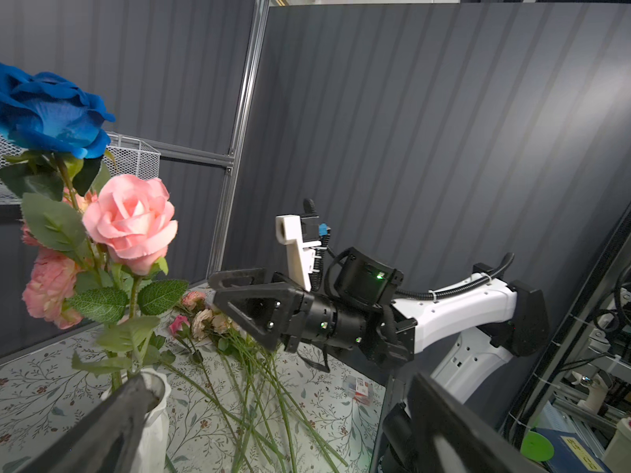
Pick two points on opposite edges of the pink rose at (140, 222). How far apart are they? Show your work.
Actual size ≈ 5.7 cm
Endpoints: (103, 187), (167, 248)
Size in the image = √((167 − 103)² + (248 − 187)²) = 88 px
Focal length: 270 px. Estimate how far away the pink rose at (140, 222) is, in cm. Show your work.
Distance from the camera = focal length × actual size / size in the image = 270 × 5.7 / 88 = 17.5 cm
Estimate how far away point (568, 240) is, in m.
0.585
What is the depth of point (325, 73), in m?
0.791
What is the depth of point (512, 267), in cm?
63.9
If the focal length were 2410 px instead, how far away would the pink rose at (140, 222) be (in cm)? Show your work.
Distance from the camera = focal length × actual size / size in the image = 2410 × 5.7 / 88 = 156.1 cm
